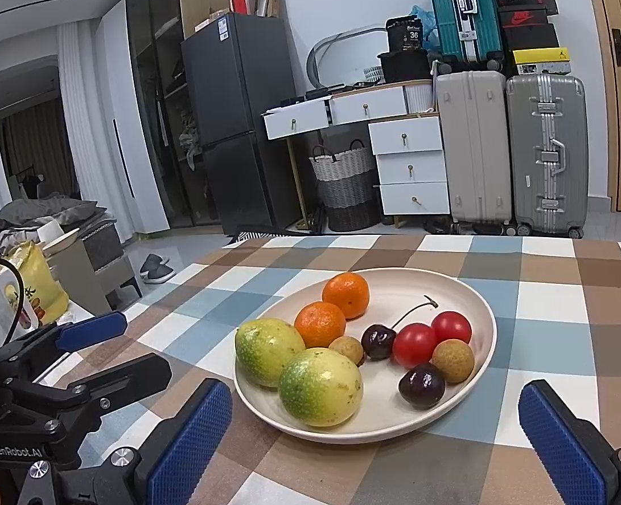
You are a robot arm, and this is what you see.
Taking depth into account, the spot at pixel [292, 272] and the spot at pixel [374, 60] are 72 in apart.
The range from the camera to the spot at pixel [427, 341] is 8 in.
The camera is separated from the spot at pixel [287, 72] by 82 in.
The distance between the lens and the spot at pixel [382, 289] is 13 in.
